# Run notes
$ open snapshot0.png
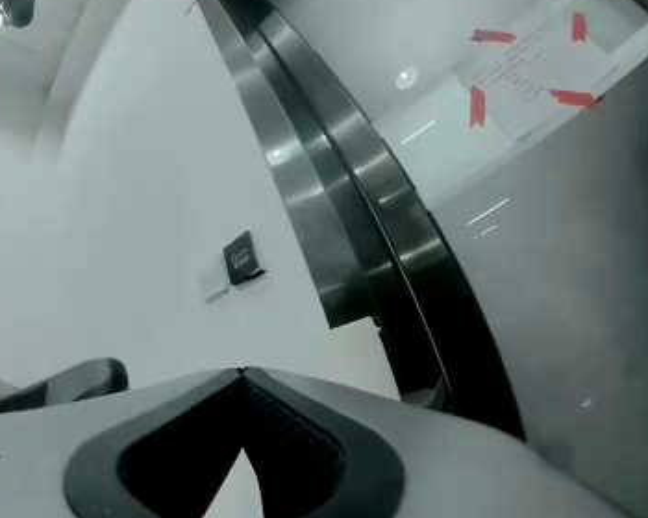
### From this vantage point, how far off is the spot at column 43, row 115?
The camera is 2641 mm from the spot at column 43, row 115.

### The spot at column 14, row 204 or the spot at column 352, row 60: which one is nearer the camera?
Closer: the spot at column 352, row 60

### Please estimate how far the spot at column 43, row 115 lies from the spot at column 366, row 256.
approx 5385 mm

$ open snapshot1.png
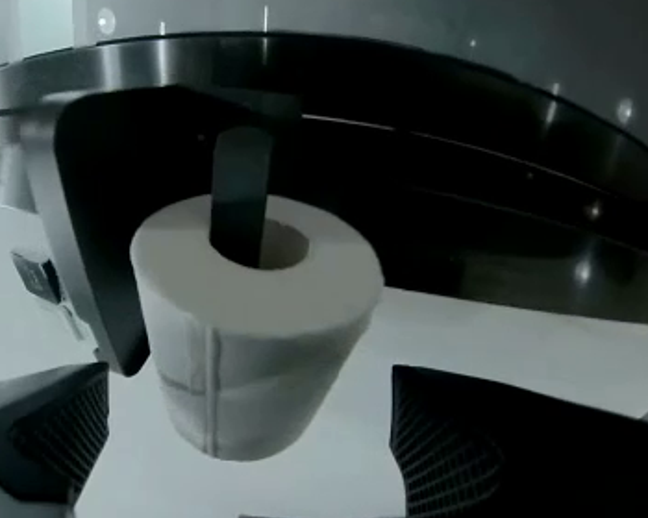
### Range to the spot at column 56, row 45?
Around 246 mm.

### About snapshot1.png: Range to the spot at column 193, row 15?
260 mm.

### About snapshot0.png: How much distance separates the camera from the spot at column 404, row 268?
About 567 mm from the camera.

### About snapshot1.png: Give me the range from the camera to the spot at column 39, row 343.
Approximately 437 mm.

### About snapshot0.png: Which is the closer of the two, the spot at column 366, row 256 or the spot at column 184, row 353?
Going with the spot at column 366, row 256.

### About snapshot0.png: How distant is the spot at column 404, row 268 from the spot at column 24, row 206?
I get 4187 mm.

